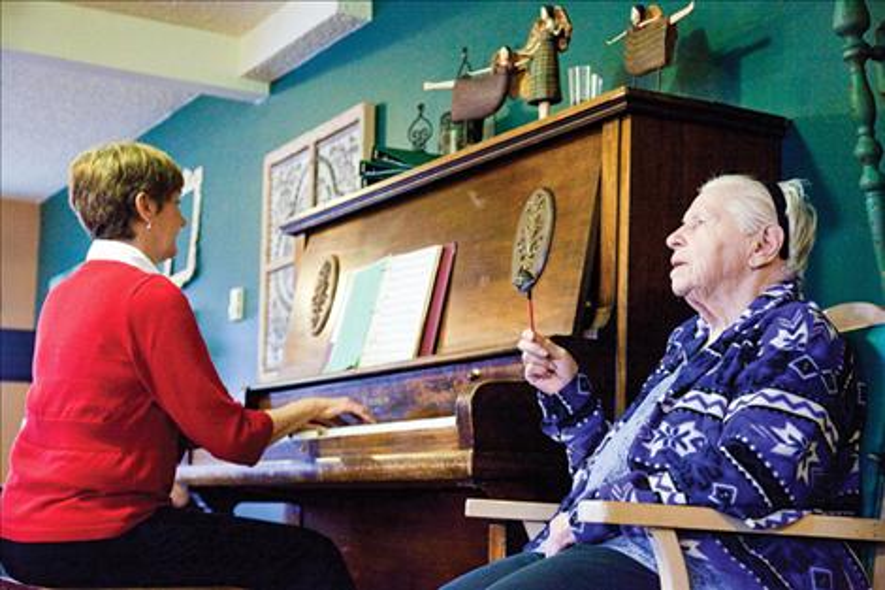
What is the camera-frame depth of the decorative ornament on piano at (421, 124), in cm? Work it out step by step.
Edges: (425, 106), (411, 146)
True span across the line of sight ≈ 12.8 cm
Span in pixels = sqrt((425 - 411)^2 + (146 - 106)^2) = 42 px
Focal length ≈ 1310 px
Depth = focal length * true span / span in pixels = 1310 * 12.8 / 42 = 399.2 cm
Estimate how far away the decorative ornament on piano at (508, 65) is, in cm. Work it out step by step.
Edges: (450, 116), (572, 36)
True span across the line of sight ≈ 35.4 cm
Span in pixels = sqrt((572 - 450)^2 + (116 - 36)^2) = 146 px
Depth = focal length * true span / span in pixels = 1310 * 35.4 / 146 = 317.6 cm
